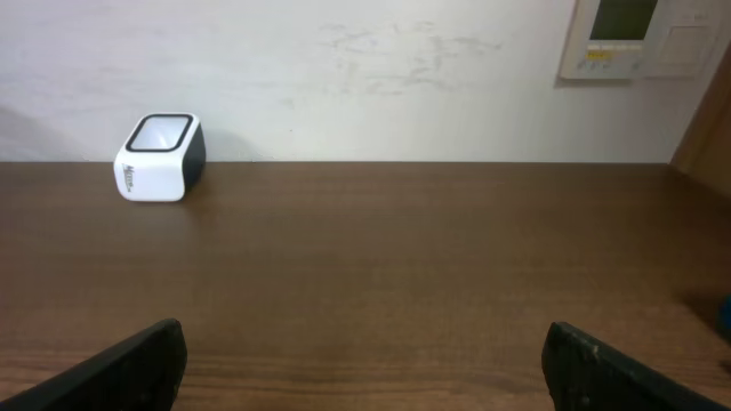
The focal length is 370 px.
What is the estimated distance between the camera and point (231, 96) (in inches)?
22.78

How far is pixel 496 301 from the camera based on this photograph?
0.346 meters

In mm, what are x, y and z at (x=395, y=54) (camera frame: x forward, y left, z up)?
(555, -50, 225)

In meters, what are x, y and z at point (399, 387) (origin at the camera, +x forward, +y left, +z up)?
(0.268, -0.027, -0.134)

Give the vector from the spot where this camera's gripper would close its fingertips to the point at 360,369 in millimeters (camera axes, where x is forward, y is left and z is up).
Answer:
(186, 1, -91)

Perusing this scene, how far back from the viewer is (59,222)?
0.456 meters

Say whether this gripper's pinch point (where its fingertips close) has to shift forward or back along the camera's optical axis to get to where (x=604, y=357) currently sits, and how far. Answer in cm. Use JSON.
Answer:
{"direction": "back", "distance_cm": 2.2}

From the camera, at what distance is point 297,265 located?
388mm

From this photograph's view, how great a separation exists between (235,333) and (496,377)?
210mm

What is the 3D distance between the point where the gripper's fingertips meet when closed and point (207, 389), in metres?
0.226

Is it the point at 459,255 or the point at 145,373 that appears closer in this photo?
the point at 145,373

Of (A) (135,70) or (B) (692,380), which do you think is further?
(A) (135,70)

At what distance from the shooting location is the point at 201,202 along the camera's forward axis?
1.654 feet

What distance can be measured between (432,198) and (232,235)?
0.888 ft

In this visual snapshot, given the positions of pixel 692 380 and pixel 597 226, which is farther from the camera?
pixel 597 226

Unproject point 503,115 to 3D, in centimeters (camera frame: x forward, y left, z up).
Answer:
(60.4, -23.0, 14.4)

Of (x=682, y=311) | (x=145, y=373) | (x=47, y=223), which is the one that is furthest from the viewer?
(x=47, y=223)

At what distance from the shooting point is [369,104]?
1.935ft

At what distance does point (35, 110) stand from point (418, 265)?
644 millimetres

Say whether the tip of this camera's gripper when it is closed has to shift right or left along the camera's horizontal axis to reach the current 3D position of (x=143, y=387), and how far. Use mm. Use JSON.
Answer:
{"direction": "left", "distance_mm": 47}

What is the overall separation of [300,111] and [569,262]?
0.431 metres

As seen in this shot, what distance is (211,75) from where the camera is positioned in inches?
22.18

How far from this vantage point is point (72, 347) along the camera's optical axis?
29.4cm

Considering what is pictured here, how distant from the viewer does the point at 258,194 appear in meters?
0.527

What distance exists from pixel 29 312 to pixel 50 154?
0.412 meters

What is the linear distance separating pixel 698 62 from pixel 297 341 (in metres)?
0.707

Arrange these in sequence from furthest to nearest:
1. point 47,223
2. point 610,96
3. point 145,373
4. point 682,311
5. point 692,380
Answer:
point 610,96 > point 47,223 > point 682,311 > point 692,380 > point 145,373
